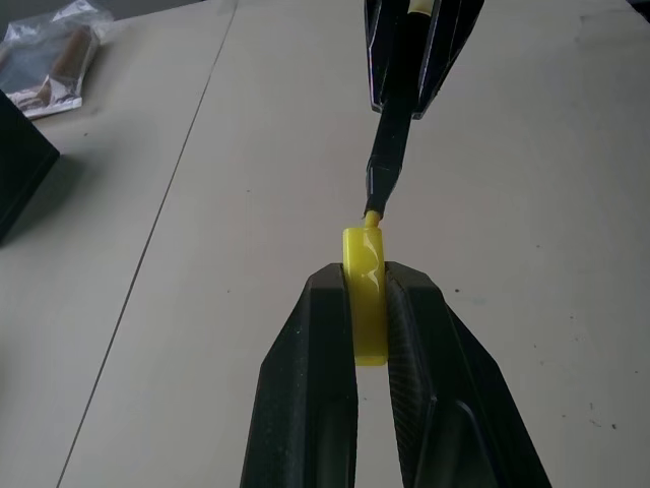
From where the picture was taken, the spot at (192, 88) is about 39.1 cm away.
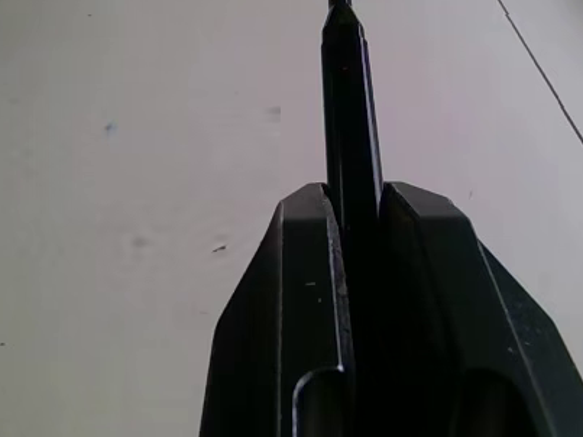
From where the picture was taken, the spot at (576, 54) is about 29.7 cm away.
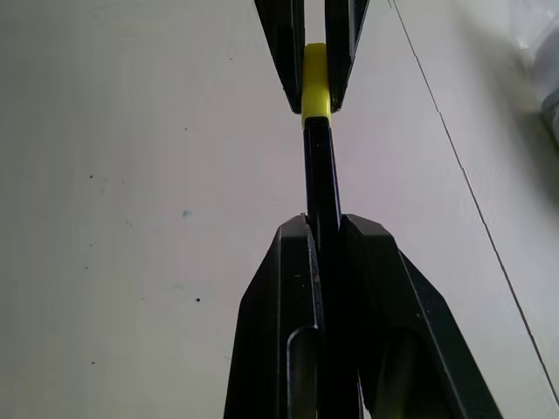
From where the picture was taken, the spot at (231, 58) is about 26.0 cm away.
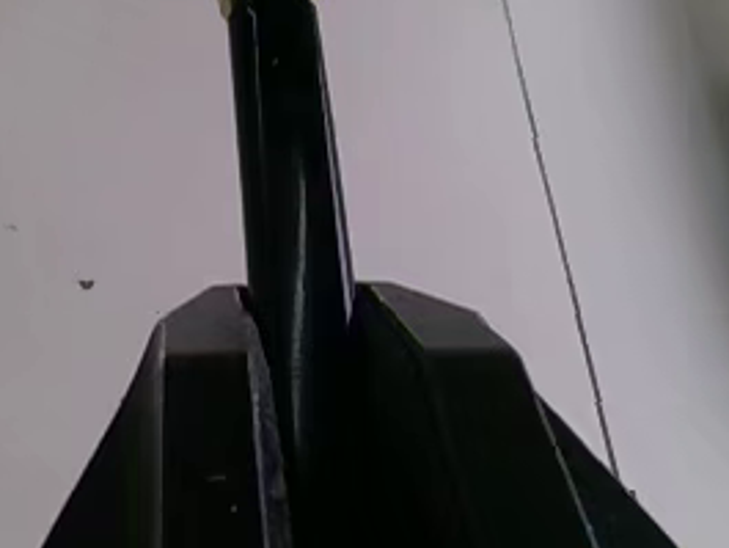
From where the picture was taken, the spot at (273, 199) is about 9.5 cm away.
